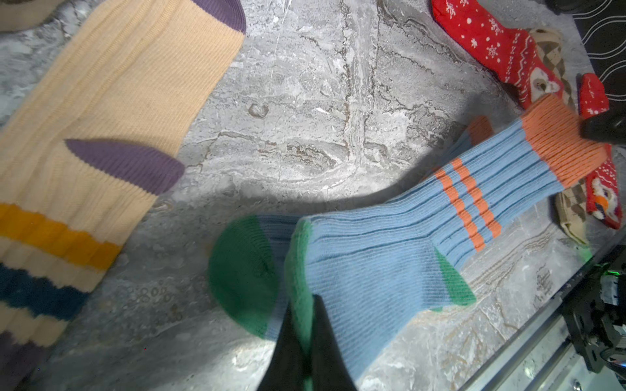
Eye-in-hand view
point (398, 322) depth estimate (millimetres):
152
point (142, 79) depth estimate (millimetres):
136
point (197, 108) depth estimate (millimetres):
145
